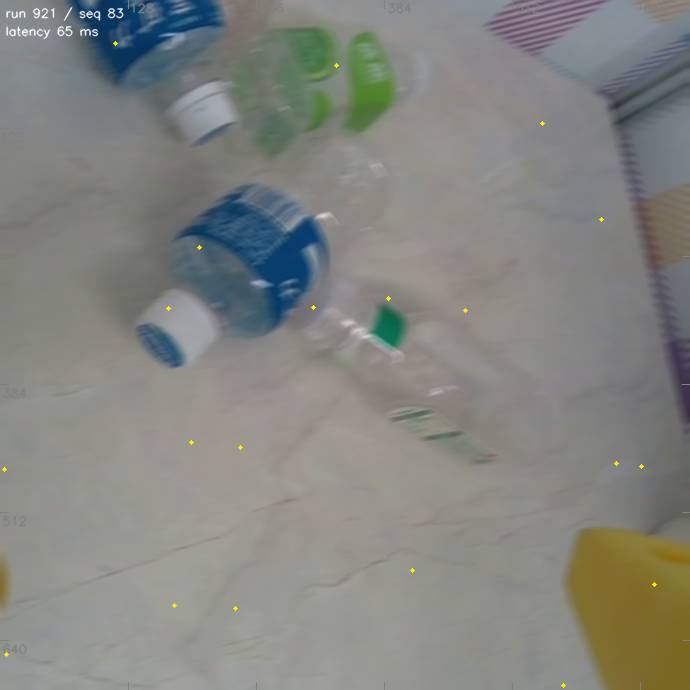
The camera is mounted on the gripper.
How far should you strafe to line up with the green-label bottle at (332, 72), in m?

0.029m right.

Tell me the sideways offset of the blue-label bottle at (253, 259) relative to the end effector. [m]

0.012m left.

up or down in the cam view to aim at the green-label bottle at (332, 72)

Up.

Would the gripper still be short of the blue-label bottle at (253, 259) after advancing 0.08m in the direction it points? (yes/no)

Yes.

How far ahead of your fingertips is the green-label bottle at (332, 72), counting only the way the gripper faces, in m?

0.278m.

